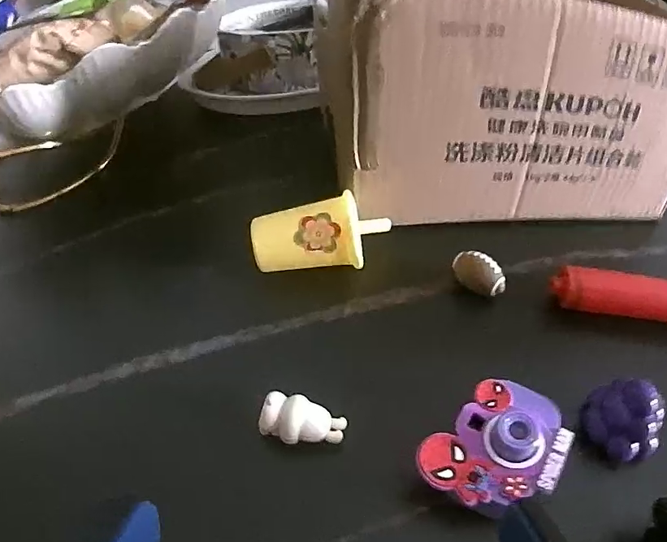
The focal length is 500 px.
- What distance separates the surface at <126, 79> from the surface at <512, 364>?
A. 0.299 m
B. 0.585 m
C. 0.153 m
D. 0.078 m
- A
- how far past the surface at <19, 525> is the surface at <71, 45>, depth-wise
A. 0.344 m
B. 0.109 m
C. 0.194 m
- B
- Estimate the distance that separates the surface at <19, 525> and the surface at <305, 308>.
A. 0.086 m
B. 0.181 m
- B
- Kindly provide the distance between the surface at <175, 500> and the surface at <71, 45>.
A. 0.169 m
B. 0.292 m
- B
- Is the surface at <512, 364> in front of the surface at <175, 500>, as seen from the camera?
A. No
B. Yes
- A
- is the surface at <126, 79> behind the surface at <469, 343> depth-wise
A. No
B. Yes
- B
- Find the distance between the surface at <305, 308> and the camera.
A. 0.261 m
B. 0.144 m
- A
